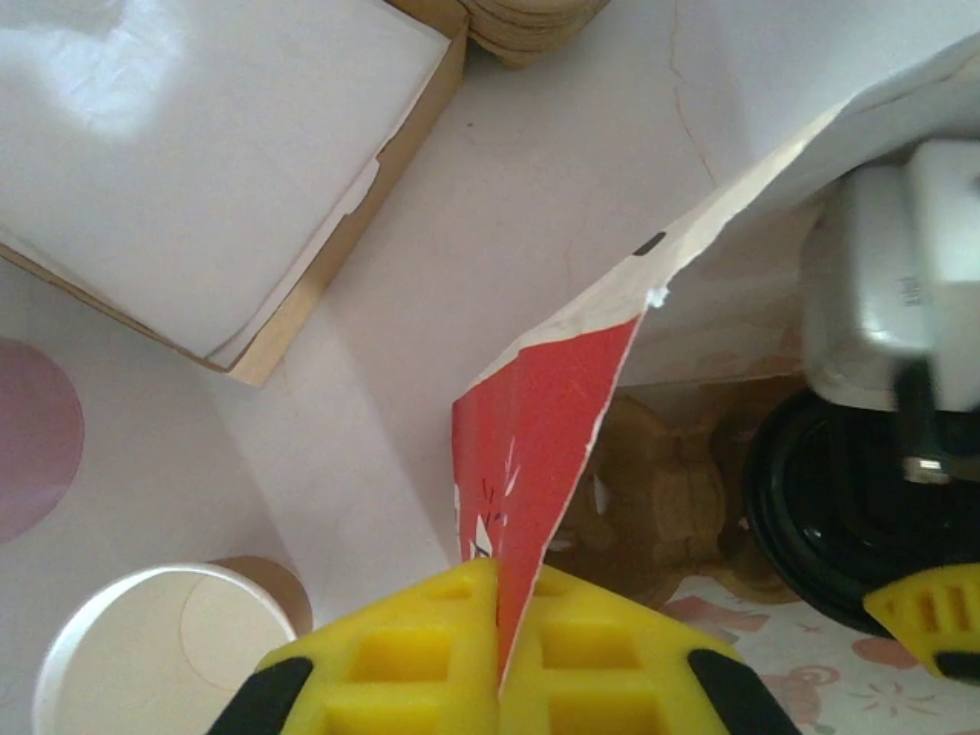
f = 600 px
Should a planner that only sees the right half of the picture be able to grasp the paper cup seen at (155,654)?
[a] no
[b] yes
a

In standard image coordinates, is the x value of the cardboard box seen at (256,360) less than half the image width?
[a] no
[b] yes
b

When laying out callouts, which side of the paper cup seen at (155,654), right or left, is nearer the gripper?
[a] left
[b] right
b

